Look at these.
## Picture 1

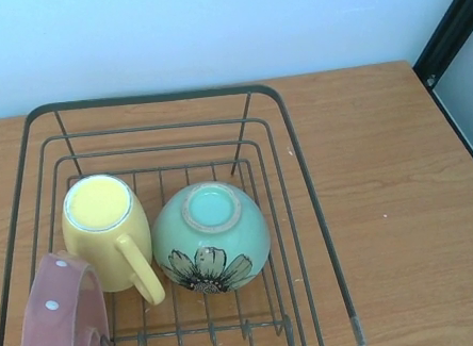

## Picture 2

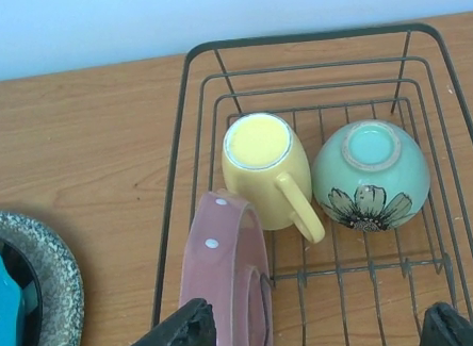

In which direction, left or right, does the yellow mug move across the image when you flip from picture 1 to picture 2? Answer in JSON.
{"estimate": "right"}
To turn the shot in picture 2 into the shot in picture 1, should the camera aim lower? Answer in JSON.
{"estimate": "no"}
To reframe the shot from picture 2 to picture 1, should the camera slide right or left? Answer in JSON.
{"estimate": "right"}
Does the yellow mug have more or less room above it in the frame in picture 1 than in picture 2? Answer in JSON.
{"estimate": "more"}
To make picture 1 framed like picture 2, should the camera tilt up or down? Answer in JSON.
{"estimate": "down"}
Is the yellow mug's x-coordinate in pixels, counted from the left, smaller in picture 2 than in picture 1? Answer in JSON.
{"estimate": "no"}
